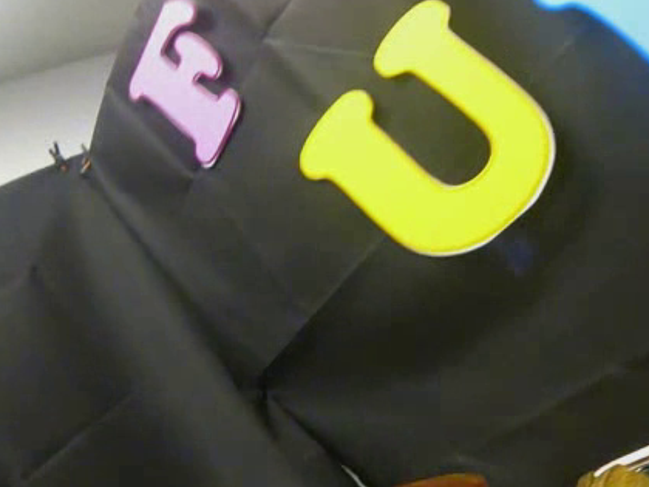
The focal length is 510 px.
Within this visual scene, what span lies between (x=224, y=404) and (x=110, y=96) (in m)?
0.734

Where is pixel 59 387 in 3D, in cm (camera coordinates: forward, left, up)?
(93.0, 58.5, -32.2)

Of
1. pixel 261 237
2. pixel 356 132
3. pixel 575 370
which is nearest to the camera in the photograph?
pixel 575 370

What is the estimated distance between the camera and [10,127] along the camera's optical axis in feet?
6.687

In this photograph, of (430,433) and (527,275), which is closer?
(527,275)

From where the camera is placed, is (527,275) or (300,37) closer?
(527,275)

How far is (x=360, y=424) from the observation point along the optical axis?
775mm

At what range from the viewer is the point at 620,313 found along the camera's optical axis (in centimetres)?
51.9

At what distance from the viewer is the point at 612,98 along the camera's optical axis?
1.526ft

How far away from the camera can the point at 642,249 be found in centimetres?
49.1

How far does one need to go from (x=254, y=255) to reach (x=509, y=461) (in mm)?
543

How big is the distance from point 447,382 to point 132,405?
64.4cm

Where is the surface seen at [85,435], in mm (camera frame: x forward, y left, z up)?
(898, 522, -430)

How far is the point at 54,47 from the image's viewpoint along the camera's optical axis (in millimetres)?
2044

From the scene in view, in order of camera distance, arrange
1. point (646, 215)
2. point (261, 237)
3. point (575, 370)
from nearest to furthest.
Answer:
point (646, 215), point (575, 370), point (261, 237)

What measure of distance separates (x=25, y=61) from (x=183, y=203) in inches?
80.21

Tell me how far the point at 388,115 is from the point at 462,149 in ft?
0.368

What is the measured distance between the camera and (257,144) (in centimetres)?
76.4

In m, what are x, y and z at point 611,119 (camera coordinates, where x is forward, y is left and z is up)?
(0.474, -0.308, 0.168)

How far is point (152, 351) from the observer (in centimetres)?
88.7

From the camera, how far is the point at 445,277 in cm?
63.3

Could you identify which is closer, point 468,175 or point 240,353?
point 468,175

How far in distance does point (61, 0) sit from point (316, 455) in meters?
2.329
